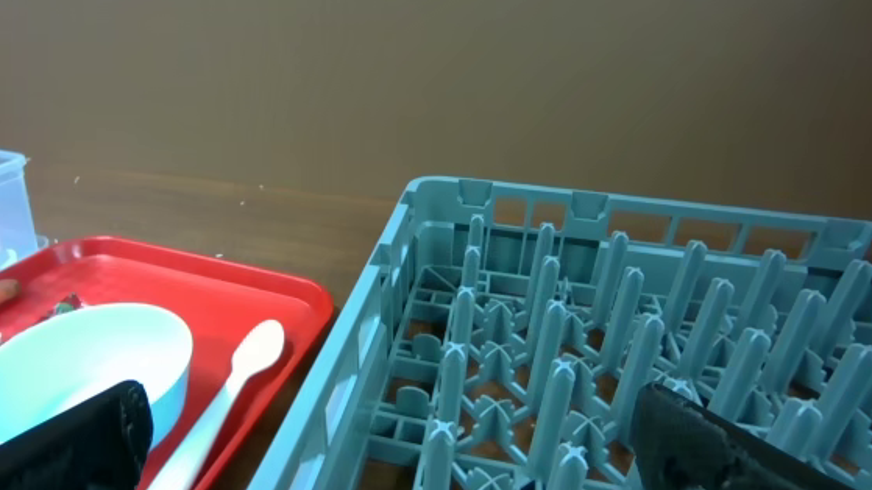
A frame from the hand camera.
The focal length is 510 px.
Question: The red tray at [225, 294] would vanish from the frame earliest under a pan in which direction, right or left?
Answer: Right

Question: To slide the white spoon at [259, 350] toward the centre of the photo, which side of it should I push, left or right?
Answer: Left

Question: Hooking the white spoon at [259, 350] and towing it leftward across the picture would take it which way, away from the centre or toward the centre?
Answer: Away from the centre

